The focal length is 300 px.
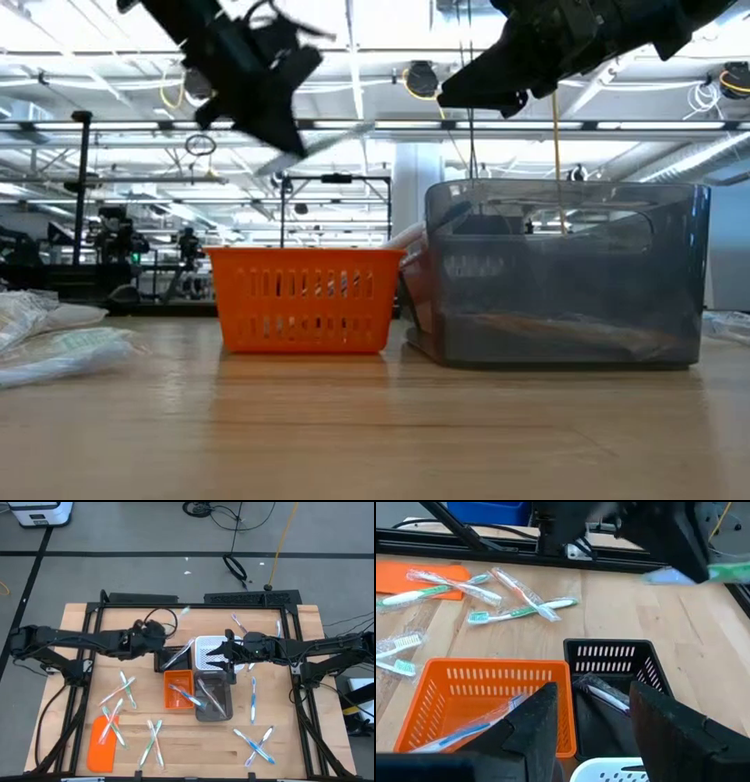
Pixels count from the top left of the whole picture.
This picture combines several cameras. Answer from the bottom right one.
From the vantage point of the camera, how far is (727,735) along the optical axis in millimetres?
64

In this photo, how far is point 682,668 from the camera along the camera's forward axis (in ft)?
1.353

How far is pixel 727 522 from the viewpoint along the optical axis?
3.229 meters

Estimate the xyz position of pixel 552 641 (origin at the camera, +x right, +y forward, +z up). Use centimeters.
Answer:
(-1.5, 43.4, 0.1)

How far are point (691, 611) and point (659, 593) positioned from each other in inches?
2.80

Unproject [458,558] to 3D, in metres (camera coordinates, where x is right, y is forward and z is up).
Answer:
(-0.207, 0.579, 0.165)

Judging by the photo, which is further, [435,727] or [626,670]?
[626,670]

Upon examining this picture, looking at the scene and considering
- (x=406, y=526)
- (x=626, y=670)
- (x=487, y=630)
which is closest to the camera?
(x=626, y=670)

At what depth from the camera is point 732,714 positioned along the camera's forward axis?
1.183 feet

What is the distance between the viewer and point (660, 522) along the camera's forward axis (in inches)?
8.15

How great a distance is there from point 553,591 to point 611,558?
17.0 centimetres

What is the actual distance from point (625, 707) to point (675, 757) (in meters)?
0.270

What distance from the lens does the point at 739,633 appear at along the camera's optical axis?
0.484 meters

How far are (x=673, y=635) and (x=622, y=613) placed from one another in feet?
0.294

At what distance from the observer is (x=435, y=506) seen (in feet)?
1.694

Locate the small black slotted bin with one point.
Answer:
[616, 673]

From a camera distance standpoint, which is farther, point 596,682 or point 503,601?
point 503,601

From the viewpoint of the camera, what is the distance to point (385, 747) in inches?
11.67
